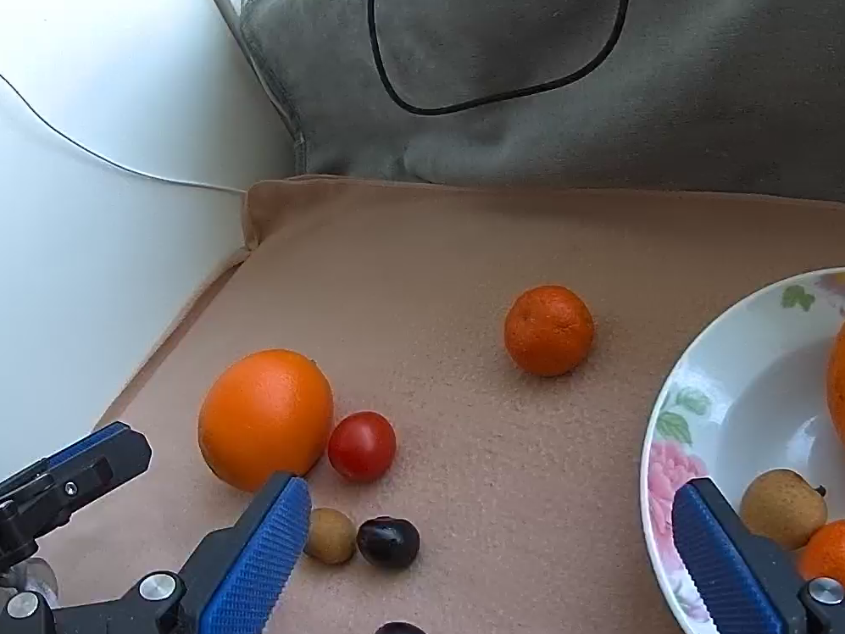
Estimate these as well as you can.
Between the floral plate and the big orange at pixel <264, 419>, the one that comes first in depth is the floral plate.
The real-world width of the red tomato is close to 0.032 metres.
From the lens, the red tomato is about 0.225 metres away.
